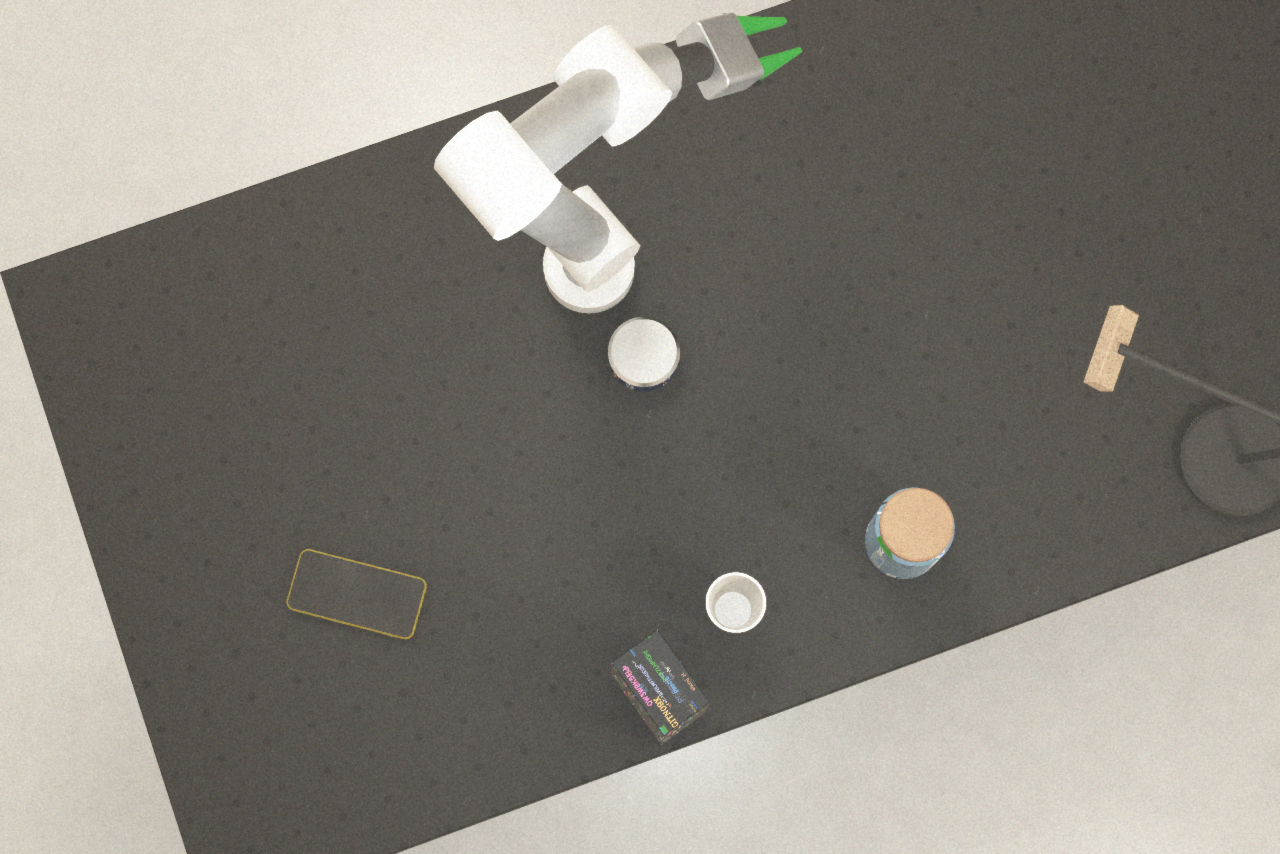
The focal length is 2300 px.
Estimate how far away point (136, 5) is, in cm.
364.9
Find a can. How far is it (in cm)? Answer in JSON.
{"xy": [643, 354], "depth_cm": 270.9}
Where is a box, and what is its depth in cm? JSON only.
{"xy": [659, 687], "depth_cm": 250.4}
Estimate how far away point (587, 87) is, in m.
2.261
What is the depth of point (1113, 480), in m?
2.720
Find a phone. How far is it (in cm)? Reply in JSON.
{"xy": [356, 594], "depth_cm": 267.9}
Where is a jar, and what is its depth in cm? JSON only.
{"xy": [909, 533], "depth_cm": 256.8}
